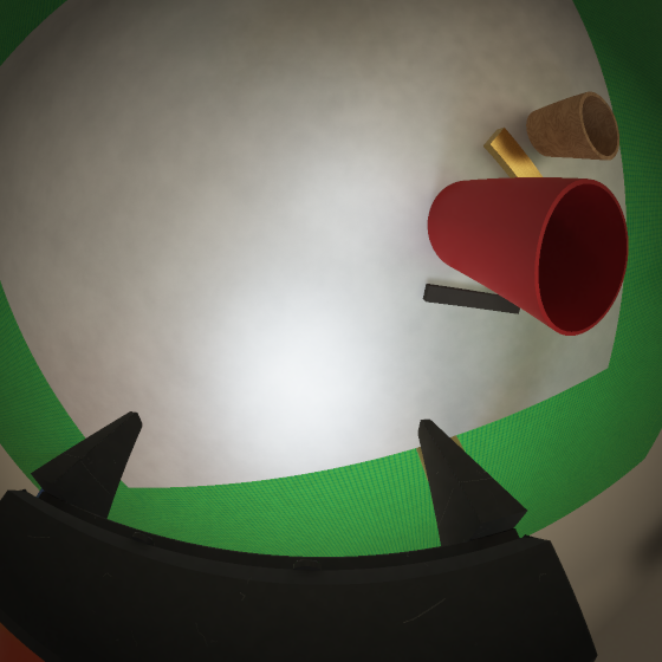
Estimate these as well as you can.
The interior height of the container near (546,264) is 16cm.
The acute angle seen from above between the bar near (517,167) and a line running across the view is 38 deg.
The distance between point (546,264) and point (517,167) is 12cm.
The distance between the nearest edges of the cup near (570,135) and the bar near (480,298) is 18cm.
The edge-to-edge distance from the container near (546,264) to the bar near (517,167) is 3cm.
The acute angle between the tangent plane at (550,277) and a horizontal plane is 90 deg.
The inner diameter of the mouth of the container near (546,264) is 9cm.
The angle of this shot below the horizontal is 65 deg.
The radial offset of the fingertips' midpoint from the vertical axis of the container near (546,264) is 19cm.
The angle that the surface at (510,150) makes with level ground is 0 deg.
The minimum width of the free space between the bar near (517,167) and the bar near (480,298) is 12cm.
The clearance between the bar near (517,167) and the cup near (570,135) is 3cm.
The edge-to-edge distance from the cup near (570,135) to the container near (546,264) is 8cm.
